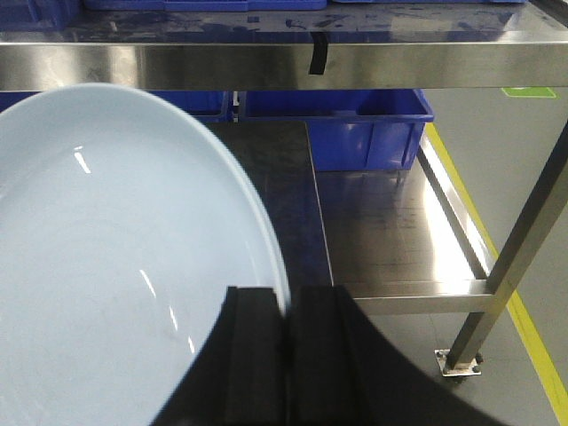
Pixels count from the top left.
<question>i need the depth for point <374, 384></question>
<answer>About 7.5 cm</answer>
<question>Camera-to-point <493, 321> range?</question>
<answer>About 95.7 cm</answer>
<question>Could you estimate how far point <524, 61> is from the camera?</question>
<answer>About 55.3 cm</answer>
